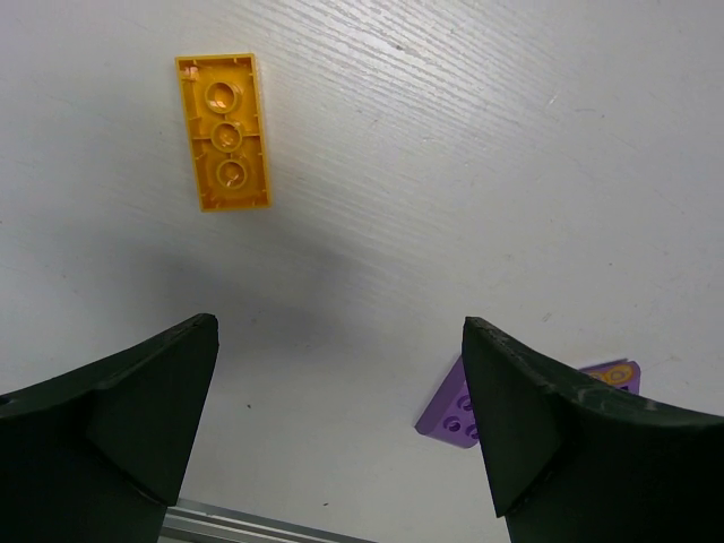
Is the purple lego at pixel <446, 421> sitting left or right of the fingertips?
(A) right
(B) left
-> (A)
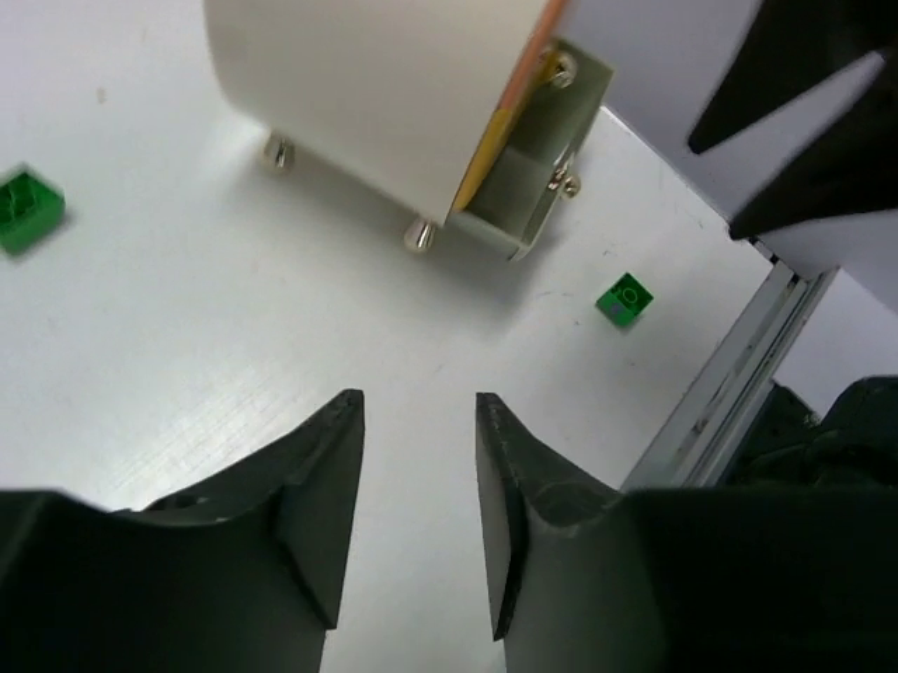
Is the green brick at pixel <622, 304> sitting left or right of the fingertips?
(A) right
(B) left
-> (A)
